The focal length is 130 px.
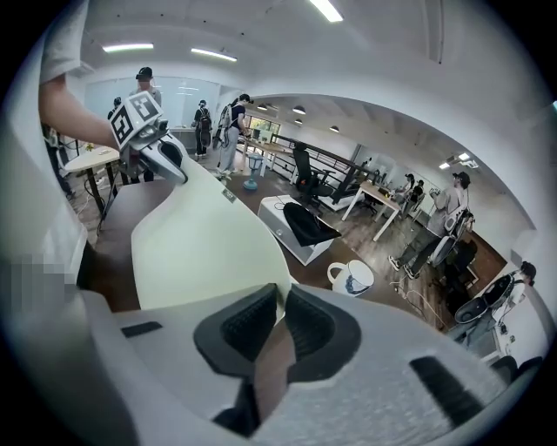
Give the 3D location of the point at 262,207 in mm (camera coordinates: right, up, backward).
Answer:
(-60, 41, -447)

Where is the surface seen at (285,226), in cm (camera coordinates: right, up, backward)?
(1.5, -1.9, -38.5)

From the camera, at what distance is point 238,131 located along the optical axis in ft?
6.609

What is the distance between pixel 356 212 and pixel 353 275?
10.362 feet

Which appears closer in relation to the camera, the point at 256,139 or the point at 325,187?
the point at 325,187

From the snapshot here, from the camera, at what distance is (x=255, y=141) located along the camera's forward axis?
243.7 centimetres

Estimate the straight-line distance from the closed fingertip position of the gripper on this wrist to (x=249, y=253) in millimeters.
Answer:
34

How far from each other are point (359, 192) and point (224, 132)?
2582 millimetres

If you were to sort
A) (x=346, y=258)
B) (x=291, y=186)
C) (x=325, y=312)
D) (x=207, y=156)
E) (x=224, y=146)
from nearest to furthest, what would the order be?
(x=325, y=312) → (x=346, y=258) → (x=224, y=146) → (x=291, y=186) → (x=207, y=156)

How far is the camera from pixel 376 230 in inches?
97.08

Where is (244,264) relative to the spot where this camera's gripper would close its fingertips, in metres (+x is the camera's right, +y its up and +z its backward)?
(-0.027, 0.009, -0.016)

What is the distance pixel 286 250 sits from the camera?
395 millimetres

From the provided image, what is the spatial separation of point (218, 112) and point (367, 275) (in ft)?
18.770

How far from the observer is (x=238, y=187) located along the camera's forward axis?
63.8 cm

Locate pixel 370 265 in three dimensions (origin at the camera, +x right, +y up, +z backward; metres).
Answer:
(1.272, -0.643, -1.572)

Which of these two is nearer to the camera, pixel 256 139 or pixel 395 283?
pixel 395 283

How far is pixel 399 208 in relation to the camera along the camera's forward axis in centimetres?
169.7

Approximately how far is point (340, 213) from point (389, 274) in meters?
1.448

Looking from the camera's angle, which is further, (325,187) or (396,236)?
(396,236)

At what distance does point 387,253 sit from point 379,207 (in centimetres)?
194.2

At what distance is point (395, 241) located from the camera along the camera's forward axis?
7.637 ft

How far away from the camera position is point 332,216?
7.718 feet

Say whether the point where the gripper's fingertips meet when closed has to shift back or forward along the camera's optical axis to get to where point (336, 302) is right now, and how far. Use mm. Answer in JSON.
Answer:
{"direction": "back", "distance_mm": 40}

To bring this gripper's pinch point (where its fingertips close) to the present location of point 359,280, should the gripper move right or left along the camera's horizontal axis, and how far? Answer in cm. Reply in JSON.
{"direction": "right", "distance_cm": 18.7}

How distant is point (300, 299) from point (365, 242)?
2.406 metres

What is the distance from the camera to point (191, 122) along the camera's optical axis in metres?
3.239

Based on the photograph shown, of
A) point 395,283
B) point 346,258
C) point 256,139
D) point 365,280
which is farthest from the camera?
point 256,139
